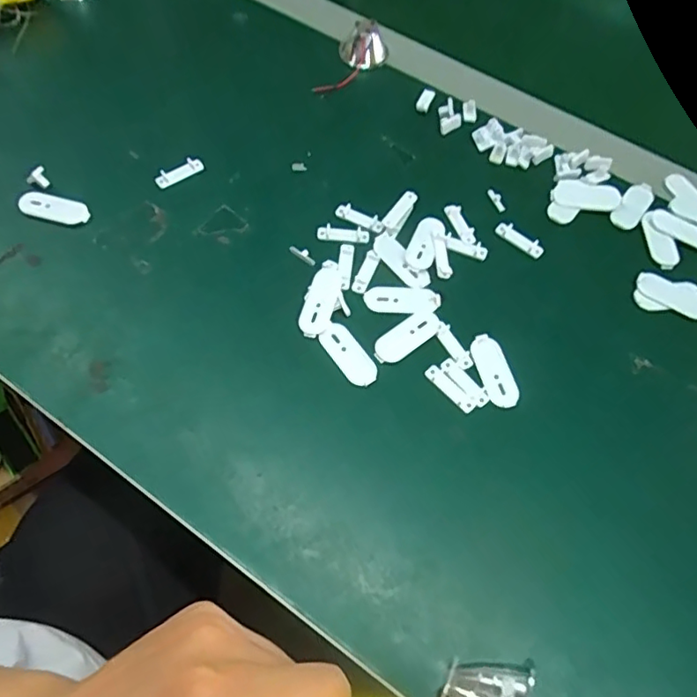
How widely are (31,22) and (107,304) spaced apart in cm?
32.8

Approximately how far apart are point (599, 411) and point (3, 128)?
48.4 cm

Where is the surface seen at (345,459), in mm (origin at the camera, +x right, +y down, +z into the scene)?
(-2, 66, 332)

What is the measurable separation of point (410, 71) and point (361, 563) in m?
0.434

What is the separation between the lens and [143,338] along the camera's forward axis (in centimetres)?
36.1

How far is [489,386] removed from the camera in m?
0.354

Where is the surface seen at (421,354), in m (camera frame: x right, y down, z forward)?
(0.047, 0.004, 0.363)

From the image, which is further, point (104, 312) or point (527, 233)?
point (527, 233)

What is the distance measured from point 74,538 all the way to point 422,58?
527 mm

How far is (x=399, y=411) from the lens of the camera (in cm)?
34.7

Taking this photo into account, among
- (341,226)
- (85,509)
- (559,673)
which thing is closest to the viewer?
(559,673)

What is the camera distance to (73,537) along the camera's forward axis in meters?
0.481

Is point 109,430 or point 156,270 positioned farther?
point 156,270

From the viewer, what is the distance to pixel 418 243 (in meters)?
0.402

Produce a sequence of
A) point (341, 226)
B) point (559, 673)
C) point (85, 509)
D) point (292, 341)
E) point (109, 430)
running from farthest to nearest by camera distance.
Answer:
1. point (85, 509)
2. point (341, 226)
3. point (292, 341)
4. point (109, 430)
5. point (559, 673)

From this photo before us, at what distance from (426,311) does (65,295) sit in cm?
24.1

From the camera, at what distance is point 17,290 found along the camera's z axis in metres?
0.377

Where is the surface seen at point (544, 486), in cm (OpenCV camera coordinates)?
(11.4, 8.1, 32.7)

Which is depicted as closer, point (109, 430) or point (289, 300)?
point (109, 430)

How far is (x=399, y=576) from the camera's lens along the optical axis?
0.985ft

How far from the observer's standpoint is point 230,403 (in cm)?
34.8

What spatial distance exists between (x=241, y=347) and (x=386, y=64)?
0.312 meters

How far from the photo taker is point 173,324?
36.8cm
